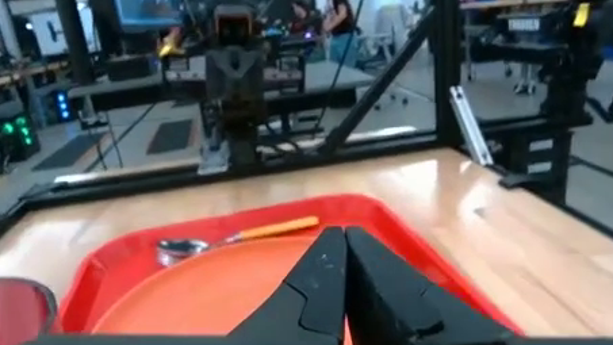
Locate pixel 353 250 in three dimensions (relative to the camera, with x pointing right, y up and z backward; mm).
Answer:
(10, -16, -91)

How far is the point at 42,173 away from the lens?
12.967ft

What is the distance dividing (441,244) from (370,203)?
10.9 cm

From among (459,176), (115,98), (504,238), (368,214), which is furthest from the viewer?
(115,98)

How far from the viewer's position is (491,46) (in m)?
0.95

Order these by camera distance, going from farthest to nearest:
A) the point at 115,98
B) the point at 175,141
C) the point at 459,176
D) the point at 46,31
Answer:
the point at 46,31
the point at 175,141
the point at 115,98
the point at 459,176

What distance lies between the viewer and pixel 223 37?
573 mm

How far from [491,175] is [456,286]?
326 mm

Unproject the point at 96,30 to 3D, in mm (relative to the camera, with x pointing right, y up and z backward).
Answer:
(-555, 376, -1152)

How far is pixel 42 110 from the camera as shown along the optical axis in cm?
553.1

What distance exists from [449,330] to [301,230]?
48.7cm

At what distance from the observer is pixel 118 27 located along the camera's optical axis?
3.320 feet

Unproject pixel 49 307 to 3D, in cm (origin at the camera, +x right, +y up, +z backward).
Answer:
(-9.2, -4.8, -15.3)

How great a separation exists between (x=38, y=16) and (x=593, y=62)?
253.66 inches

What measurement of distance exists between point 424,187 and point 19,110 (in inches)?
220.34

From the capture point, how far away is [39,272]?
518 mm

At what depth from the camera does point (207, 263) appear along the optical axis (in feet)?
1.41

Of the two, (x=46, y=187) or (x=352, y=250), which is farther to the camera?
(x=46, y=187)

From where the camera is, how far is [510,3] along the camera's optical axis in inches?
173.87

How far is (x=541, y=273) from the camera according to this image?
407 millimetres

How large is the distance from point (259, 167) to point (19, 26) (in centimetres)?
613.8

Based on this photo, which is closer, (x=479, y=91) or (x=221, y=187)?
(x=221, y=187)

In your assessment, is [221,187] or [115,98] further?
[115,98]
